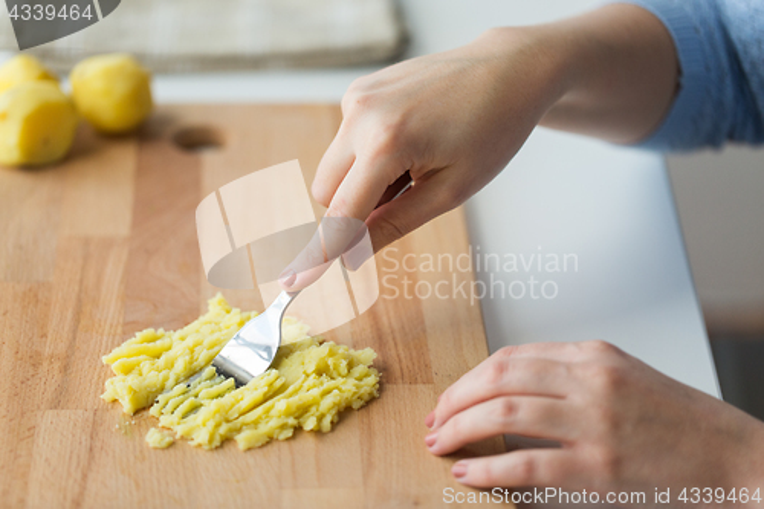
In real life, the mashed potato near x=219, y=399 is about 134mm long.
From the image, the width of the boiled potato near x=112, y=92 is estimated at 48mm.
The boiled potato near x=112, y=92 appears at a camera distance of 705mm.
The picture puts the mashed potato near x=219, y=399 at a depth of 549mm.
